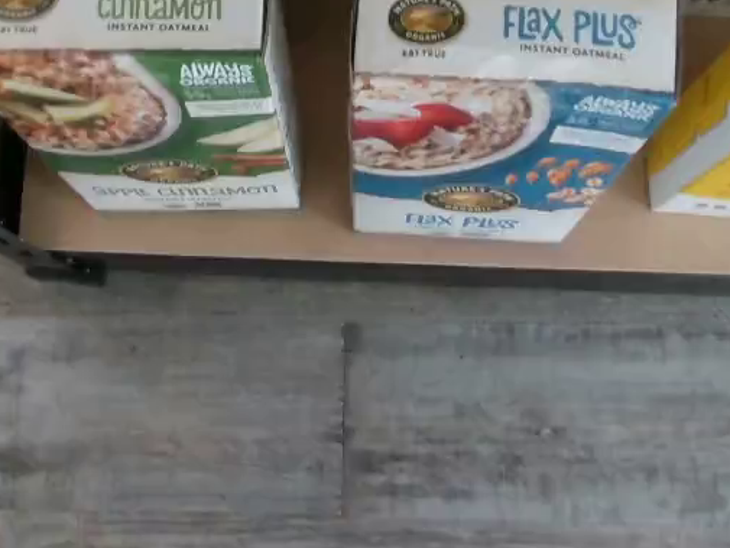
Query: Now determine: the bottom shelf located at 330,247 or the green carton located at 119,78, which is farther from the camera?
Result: bottom shelf
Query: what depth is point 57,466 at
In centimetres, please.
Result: 59
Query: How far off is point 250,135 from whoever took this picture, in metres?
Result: 0.41
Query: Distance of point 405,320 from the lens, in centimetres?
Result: 60
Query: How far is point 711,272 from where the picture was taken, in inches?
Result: 21
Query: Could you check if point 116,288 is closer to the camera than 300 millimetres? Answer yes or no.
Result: no
